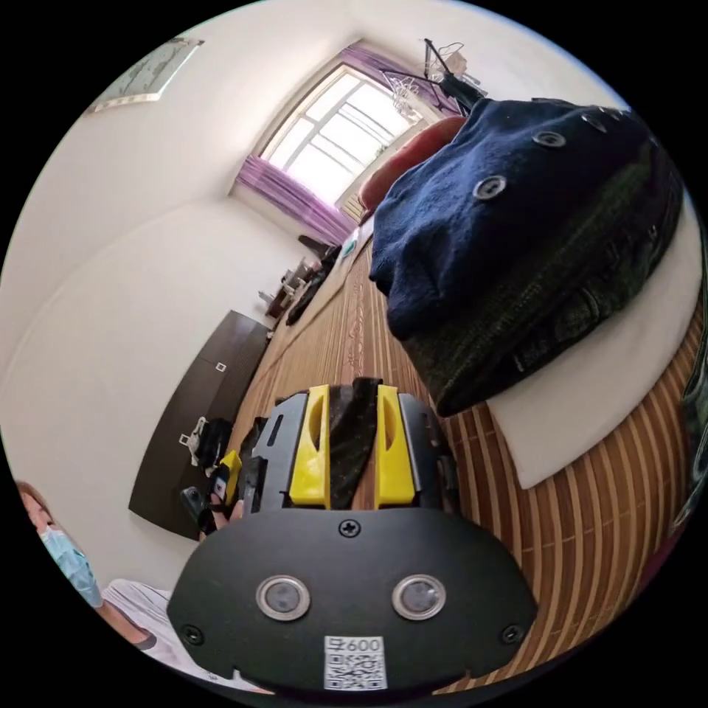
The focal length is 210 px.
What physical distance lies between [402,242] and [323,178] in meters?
4.458

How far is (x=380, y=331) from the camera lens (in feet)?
0.985

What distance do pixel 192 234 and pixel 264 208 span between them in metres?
1.785

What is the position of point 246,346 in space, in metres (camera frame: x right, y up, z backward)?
(-1.208, 0.194, -2.138)

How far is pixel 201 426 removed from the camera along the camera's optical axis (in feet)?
3.675

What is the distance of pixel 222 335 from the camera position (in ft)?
6.617

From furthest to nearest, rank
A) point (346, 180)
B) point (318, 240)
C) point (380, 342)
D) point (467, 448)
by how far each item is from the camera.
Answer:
point (318, 240), point (346, 180), point (380, 342), point (467, 448)

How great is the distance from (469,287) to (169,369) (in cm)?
231.4

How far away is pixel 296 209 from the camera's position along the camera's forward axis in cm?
328.8

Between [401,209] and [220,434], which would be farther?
[220,434]

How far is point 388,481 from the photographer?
63mm

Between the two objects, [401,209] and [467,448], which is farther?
[401,209]

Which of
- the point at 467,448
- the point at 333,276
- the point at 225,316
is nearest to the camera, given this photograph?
the point at 467,448

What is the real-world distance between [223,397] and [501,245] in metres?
2.140

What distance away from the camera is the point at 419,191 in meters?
0.170

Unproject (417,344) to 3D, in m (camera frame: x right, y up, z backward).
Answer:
(0.041, 0.012, -0.132)

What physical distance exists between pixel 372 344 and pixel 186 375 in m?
2.083

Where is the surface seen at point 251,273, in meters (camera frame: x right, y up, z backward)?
(-1.534, 1.331, -2.713)

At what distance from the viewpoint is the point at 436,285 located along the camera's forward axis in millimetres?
95

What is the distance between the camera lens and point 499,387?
0.106 metres

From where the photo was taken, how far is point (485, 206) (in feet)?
0.214

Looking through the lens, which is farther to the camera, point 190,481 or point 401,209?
point 190,481

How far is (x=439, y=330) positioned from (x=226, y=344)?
2.375 m
